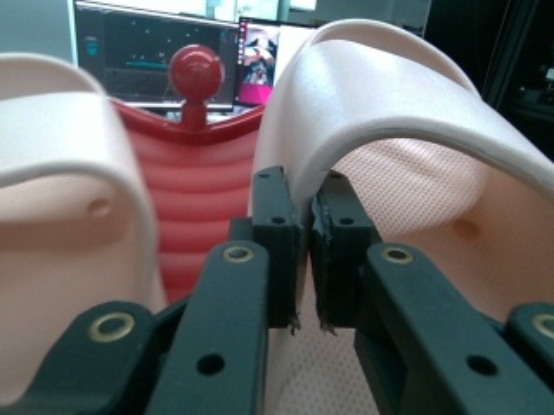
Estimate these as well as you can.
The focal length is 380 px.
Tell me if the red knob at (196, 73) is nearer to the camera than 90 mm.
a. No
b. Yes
a
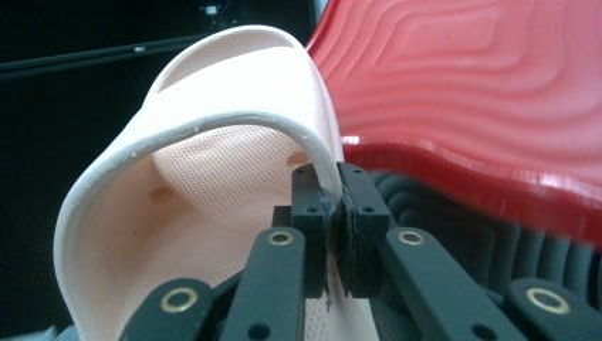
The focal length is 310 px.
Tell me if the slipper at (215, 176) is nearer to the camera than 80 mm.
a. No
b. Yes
a
